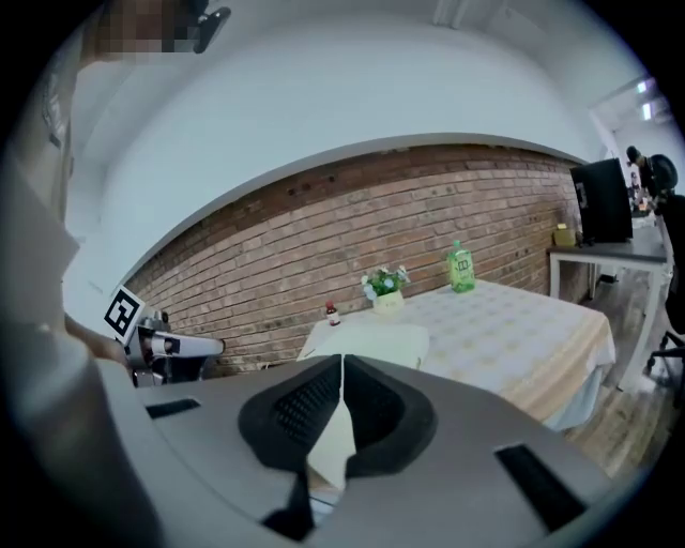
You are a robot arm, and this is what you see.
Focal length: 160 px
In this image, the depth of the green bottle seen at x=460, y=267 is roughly fifty-five centimetres.
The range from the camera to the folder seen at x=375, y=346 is thirty-three centimetres.
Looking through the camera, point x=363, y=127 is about fifty-one centimetres away.
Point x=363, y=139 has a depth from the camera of fifty-one centimetres.
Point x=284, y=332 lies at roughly seventy-six centimetres from the camera.
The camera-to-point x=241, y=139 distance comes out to fifty-two centimetres.
